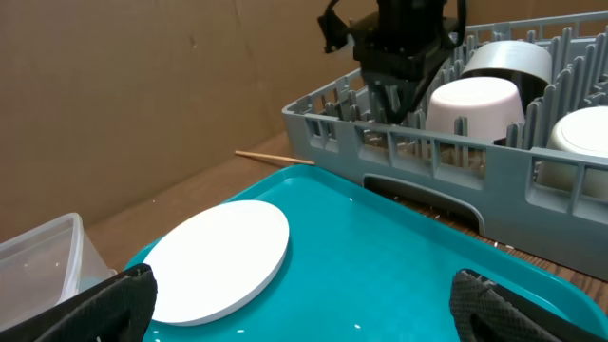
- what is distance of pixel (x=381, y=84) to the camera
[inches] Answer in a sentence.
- The distance from the camera to pixel (x=381, y=84) is 12.3 in.
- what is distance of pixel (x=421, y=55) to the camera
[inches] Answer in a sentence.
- The distance from the camera to pixel (x=421, y=55) is 10.8 in.
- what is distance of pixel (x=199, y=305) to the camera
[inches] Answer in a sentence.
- The distance from the camera to pixel (x=199, y=305) is 12.2 in.
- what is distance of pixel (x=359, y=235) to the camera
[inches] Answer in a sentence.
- The distance from the camera to pixel (x=359, y=235) is 13.9 in.
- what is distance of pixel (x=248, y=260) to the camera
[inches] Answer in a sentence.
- The distance from the camera to pixel (x=248, y=260) is 13.8 in.
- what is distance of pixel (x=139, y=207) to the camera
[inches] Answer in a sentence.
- The distance from the camera to pixel (x=139, y=207) is 22.0 in.
